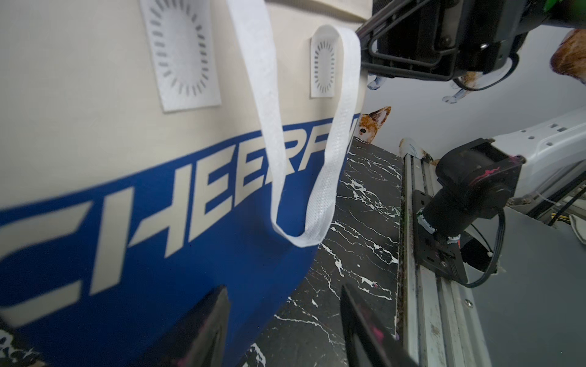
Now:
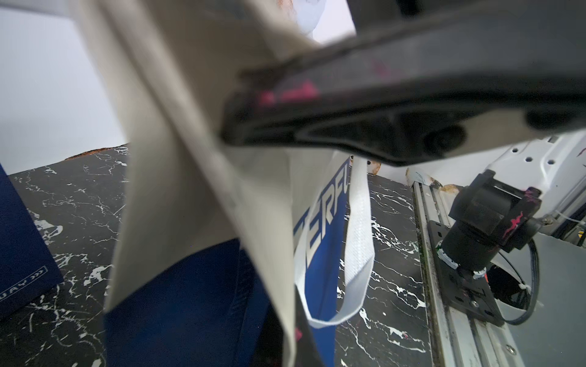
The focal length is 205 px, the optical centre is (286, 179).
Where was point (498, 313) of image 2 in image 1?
[463, 273]
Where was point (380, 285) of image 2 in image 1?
[358, 241]
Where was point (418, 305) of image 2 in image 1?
[392, 261]
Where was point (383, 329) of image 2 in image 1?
[356, 278]
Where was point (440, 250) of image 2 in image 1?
[421, 215]
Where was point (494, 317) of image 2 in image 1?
[459, 276]
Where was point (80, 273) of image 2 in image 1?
hidden
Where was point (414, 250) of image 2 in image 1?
[396, 214]
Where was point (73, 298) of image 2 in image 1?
hidden
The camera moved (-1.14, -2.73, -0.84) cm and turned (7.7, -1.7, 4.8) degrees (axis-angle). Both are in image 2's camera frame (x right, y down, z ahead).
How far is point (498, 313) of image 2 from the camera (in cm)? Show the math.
Match in image 1: (463, 273)
Lens distortion: small, but non-square pixels can throw off triangulation
Depth ≈ 28.7 cm
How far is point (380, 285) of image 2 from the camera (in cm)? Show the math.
Match in image 1: (358, 241)
Lens distortion: small, but non-square pixels can throw off triangulation
Depth ≈ 30.2 cm
